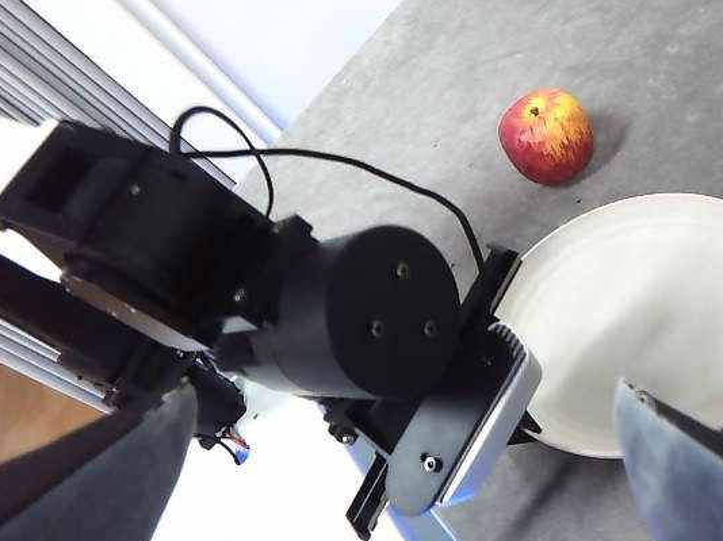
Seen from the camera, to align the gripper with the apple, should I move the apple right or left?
left

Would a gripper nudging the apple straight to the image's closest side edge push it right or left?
right

